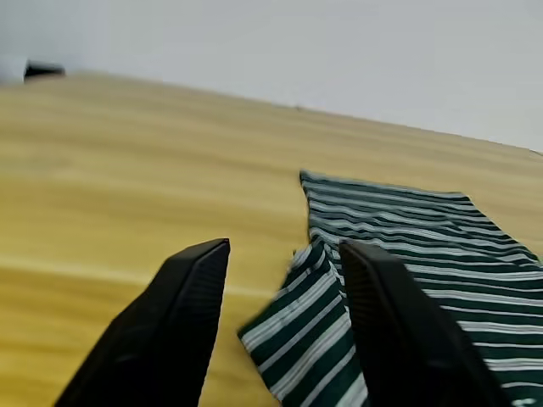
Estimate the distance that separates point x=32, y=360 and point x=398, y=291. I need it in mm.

232 millimetres

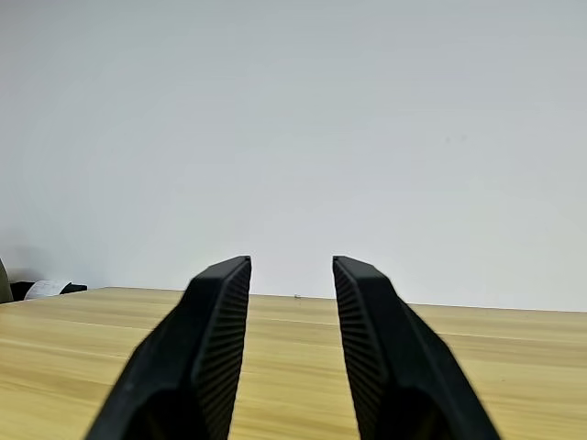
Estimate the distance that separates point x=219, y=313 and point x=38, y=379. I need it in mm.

426 millimetres

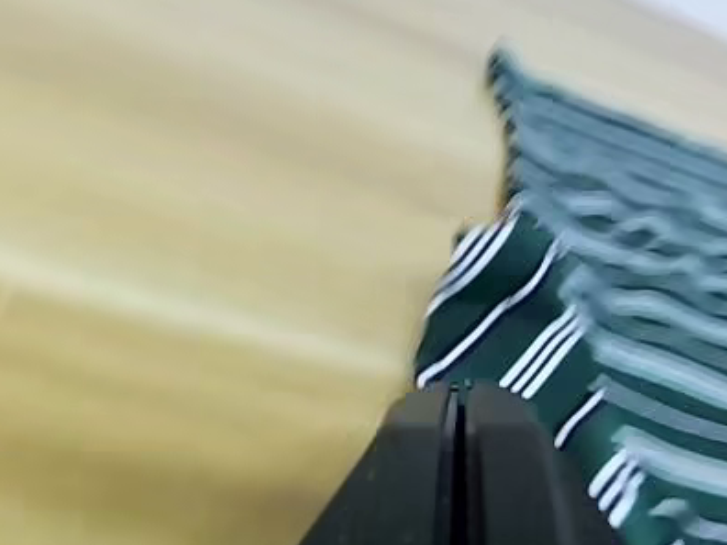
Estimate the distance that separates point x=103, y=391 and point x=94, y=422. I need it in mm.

8 millimetres

